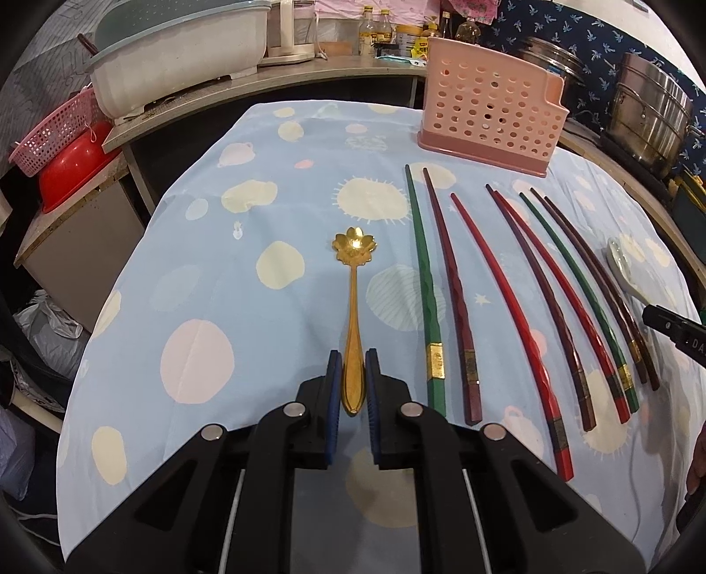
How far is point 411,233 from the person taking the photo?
195 millimetres

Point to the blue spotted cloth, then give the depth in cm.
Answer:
(220, 287), 15.7 cm

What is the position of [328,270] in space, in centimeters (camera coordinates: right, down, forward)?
(-1.5, -1.0, 17.0)

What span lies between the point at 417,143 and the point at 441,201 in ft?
0.450

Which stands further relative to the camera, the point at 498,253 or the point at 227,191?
the point at 227,191

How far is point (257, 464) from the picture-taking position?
5.4 centimetres

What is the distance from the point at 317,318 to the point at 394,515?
0.109 metres

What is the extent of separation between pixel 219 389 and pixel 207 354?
2.2cm

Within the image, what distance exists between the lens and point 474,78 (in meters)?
0.210

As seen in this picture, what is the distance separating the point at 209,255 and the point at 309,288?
8.1 cm

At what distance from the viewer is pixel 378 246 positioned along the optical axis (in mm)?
185

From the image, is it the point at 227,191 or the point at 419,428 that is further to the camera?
the point at 227,191

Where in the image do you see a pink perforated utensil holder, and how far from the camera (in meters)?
(490,110), 0.234 meters

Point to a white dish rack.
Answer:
(176, 48)

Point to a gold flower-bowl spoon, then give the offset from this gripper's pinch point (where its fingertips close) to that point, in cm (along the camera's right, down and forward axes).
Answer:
(351, 309), offset (0.0, -2.2, 2.0)

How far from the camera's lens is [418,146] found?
0.979 feet

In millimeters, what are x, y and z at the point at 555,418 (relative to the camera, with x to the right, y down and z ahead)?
(111, 72, 105)

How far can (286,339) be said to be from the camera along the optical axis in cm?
13.9

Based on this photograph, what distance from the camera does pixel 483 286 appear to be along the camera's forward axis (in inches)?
6.56

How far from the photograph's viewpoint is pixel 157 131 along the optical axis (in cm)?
33.8

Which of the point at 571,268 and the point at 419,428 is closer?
the point at 419,428
